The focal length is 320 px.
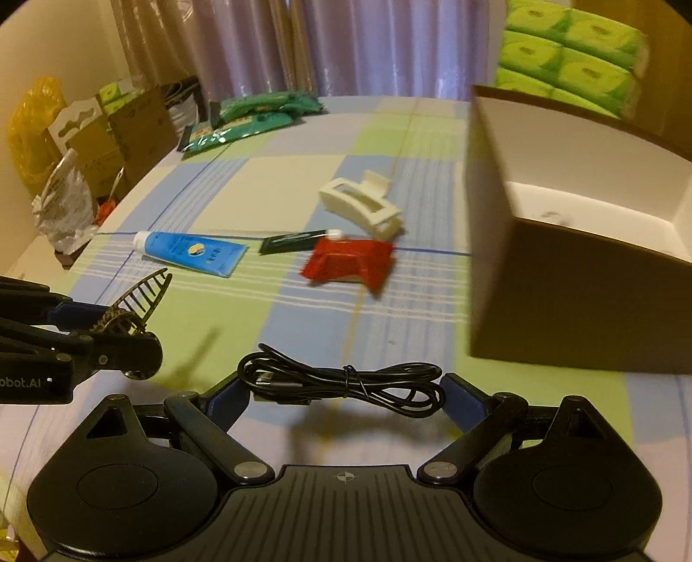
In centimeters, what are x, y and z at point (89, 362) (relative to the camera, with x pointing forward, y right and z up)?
(11.0, -11.4, -2.8)

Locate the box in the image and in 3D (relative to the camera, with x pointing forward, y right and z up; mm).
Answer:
(575, 276), at (131, 114, 12)

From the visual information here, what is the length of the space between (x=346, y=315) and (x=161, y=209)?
1.042ft

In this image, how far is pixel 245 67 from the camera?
1.18 m

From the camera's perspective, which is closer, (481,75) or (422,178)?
(422,178)

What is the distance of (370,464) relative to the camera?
17.5 centimetres

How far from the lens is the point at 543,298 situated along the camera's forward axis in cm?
15.0

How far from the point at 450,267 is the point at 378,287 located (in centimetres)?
6.6

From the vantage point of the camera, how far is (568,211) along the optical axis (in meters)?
0.30

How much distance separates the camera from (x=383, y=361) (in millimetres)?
220

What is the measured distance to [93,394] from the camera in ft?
0.71

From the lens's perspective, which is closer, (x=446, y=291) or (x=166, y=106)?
(x=446, y=291)

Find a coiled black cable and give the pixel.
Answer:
(346, 382)

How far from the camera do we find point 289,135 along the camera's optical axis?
1.548 ft

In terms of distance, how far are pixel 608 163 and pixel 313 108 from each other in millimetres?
483

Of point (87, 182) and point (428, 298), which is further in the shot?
point (87, 182)

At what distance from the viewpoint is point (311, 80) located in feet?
3.85

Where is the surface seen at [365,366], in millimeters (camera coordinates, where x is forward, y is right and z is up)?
(219, 14, -45)

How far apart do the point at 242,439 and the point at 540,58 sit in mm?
668
